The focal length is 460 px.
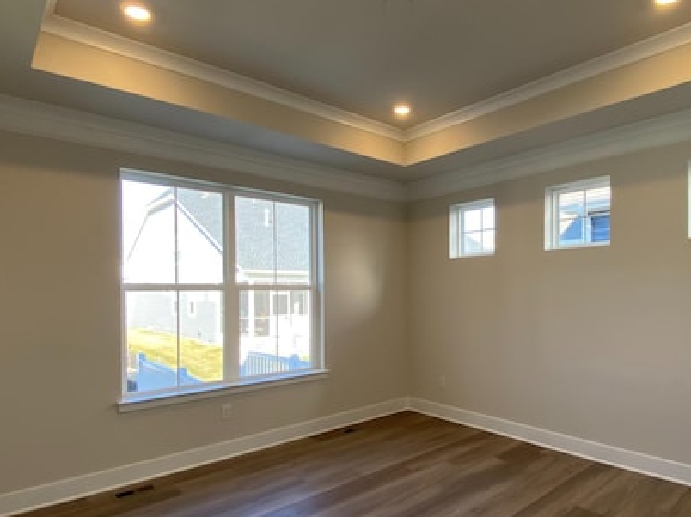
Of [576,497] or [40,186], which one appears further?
[40,186]

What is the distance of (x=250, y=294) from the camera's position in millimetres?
4147

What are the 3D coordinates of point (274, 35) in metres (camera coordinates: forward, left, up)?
(2.83, 0.38, 1.27)

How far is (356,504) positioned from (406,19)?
2.89 metres

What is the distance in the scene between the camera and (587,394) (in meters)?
3.46

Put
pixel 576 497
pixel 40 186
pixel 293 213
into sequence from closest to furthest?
pixel 576 497, pixel 40 186, pixel 293 213

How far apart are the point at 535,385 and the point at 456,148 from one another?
219 cm

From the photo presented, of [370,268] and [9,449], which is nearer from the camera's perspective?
[9,449]

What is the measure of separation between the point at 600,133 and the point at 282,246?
2.84 m

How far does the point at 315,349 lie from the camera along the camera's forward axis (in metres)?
4.52

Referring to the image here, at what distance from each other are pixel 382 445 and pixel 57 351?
98.2 inches

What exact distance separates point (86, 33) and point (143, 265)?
1506mm

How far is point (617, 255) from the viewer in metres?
3.33

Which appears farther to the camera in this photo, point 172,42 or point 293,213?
point 293,213

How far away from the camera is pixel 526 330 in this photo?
3955mm

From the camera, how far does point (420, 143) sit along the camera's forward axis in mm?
4304

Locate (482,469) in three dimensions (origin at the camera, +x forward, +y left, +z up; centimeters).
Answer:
(328, -104, -161)

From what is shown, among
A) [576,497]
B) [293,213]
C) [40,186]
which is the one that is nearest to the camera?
[576,497]

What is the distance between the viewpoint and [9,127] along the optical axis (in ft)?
10.5

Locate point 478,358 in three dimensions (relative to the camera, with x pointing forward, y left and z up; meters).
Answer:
(4.37, -1.33, -0.99)

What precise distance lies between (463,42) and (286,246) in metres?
2.37

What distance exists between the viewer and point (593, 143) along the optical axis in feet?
11.4

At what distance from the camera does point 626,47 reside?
2733 millimetres
